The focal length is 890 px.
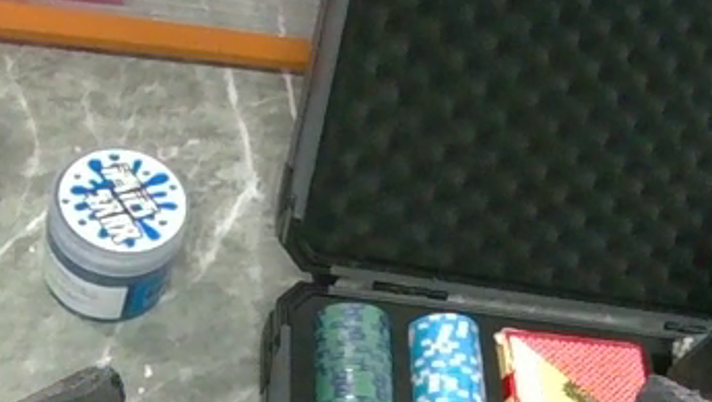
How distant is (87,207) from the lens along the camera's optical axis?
1.393ft

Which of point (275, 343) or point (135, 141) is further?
point (135, 141)

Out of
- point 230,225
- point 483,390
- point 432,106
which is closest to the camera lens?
point 483,390

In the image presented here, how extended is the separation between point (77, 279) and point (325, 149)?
0.457 feet

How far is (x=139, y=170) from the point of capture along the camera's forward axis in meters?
0.445

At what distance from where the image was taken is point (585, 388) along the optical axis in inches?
18.60

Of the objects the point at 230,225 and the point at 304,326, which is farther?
the point at 230,225

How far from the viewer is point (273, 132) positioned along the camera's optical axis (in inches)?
22.73

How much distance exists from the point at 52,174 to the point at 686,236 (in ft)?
1.235

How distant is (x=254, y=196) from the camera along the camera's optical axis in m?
0.544

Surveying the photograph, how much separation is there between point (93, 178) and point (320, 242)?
11.9 cm

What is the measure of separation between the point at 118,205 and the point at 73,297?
0.195 ft

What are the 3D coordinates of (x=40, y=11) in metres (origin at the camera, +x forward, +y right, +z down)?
(0.545, -0.185, -0.110)

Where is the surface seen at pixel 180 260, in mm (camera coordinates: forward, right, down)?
(504, -97, 34)

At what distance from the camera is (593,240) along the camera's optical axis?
524mm

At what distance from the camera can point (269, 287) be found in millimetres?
514

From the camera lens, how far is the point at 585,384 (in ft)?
1.554

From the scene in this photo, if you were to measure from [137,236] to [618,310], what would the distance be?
0.912ft

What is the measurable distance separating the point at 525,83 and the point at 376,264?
0.129 m

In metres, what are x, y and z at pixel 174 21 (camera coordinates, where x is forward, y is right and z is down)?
(0.593, -0.116, -0.114)

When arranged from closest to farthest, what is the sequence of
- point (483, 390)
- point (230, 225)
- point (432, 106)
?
point (483, 390), point (432, 106), point (230, 225)

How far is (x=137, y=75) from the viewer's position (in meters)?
0.566
